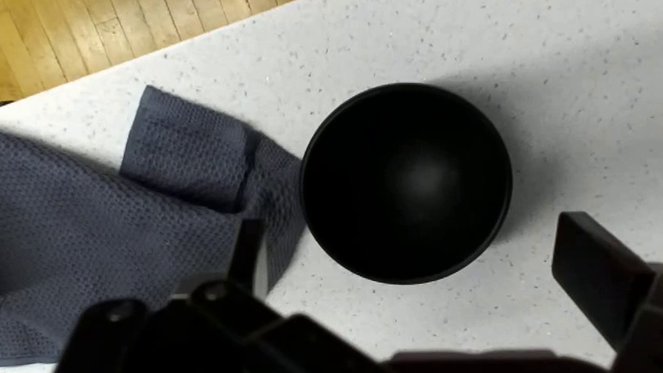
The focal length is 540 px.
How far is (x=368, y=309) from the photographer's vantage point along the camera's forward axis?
1.304ft

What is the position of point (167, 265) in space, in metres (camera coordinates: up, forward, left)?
(-0.054, 0.370, 0.114)

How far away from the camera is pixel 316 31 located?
340 millimetres

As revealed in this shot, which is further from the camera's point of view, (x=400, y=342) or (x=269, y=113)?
(x=400, y=342)

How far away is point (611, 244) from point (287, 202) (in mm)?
245

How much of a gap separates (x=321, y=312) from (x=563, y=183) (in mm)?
191

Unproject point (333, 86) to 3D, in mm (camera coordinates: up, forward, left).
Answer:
(65, 350, -1)

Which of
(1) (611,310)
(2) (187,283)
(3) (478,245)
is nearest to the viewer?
(1) (611,310)

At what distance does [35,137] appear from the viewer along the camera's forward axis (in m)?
0.361

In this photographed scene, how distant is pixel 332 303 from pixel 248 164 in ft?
0.396

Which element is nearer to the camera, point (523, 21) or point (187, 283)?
point (523, 21)

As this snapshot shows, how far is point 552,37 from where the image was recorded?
340 millimetres

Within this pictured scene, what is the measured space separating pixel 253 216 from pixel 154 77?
0.367ft

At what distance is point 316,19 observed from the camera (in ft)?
1.108

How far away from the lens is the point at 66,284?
1.266ft

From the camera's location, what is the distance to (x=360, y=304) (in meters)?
0.396

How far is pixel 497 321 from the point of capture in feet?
1.305

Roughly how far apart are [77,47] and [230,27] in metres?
0.939

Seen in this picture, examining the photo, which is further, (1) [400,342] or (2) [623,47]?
(1) [400,342]

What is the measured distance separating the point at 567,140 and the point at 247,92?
0.211 m

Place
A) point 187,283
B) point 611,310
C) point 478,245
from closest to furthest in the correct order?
point 611,310, point 478,245, point 187,283

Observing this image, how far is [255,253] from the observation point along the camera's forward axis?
0.135 meters

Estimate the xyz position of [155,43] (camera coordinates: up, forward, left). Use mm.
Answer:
(301, 1120, 369)
